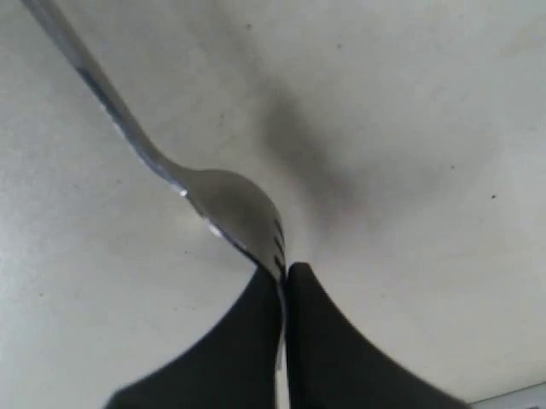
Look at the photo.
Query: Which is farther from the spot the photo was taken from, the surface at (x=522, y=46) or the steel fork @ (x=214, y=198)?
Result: The steel fork @ (x=214, y=198).
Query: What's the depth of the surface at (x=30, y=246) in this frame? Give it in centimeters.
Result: 12.6 cm.
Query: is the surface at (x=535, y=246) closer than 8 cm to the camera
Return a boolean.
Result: False
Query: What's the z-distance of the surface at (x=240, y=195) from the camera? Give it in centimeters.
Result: 11.6 cm.
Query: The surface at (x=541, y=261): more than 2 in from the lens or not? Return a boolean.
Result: True
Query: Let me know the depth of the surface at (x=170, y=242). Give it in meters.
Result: 0.128 m.
